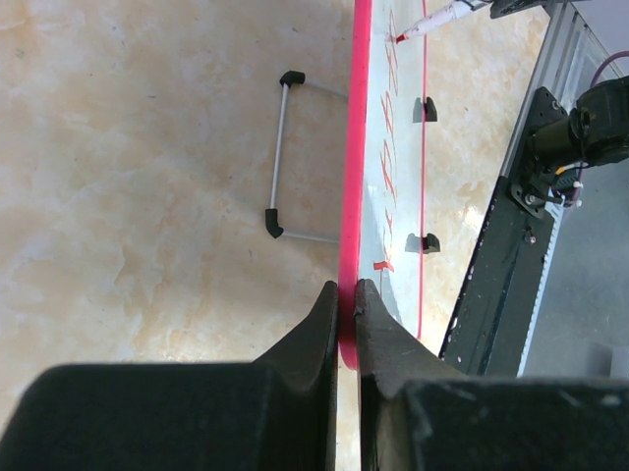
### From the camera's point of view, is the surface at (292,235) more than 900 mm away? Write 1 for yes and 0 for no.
0

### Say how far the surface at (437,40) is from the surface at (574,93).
approximately 302 mm

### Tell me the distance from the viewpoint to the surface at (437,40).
approximately 506 mm

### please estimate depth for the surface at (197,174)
approximately 348 mm

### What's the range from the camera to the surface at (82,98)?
approximately 317 mm

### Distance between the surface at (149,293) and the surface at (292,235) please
approximately 124 mm

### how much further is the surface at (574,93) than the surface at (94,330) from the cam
approximately 345 mm

